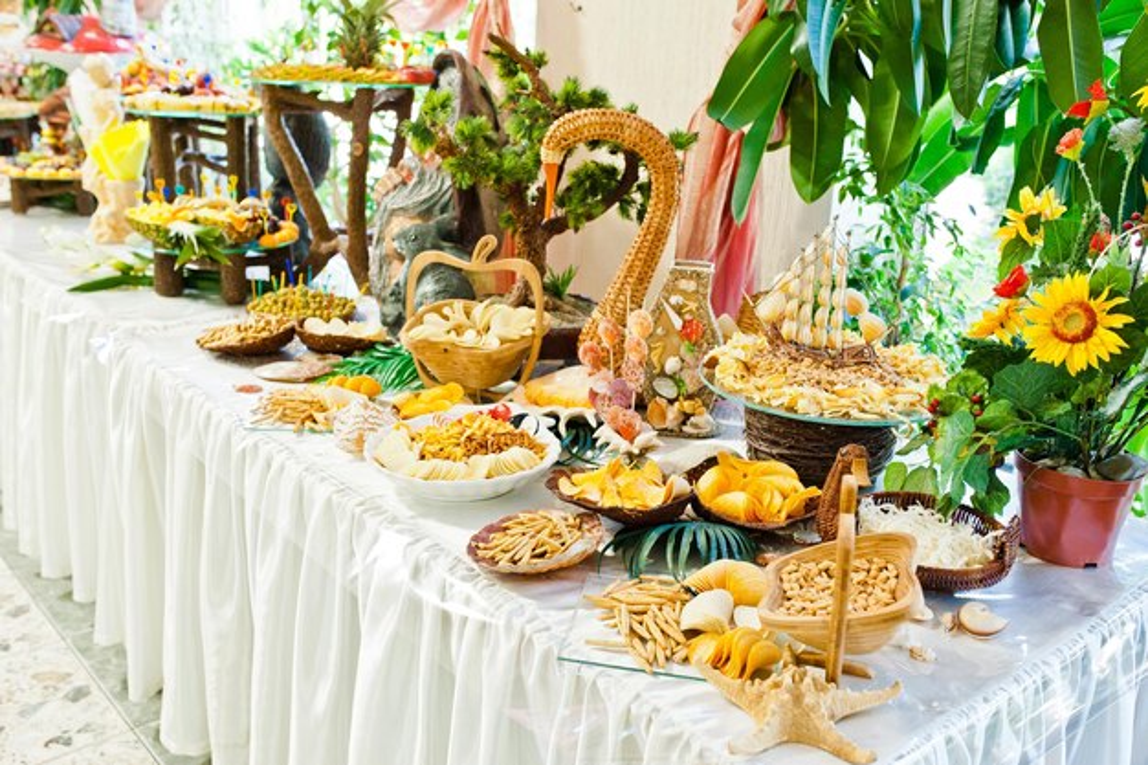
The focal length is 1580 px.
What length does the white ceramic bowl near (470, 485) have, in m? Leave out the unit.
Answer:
0.27
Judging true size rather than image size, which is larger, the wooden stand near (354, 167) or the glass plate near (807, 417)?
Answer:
wooden stand
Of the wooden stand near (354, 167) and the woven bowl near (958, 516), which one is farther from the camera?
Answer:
wooden stand
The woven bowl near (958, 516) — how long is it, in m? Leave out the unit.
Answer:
0.28
